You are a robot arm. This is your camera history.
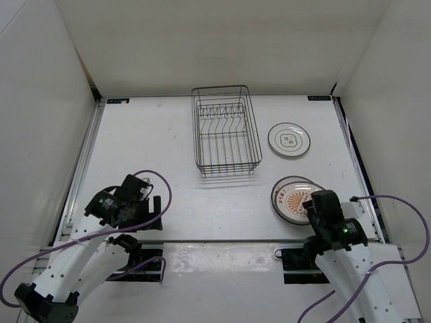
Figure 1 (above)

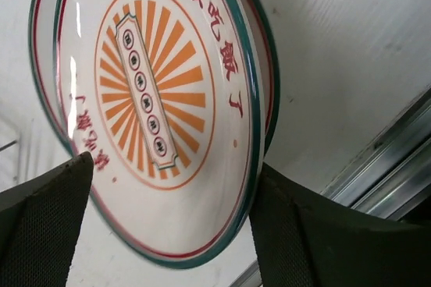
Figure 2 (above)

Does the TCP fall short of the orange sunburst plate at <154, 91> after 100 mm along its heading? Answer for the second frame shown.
no

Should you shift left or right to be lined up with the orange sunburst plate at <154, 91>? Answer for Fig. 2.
left

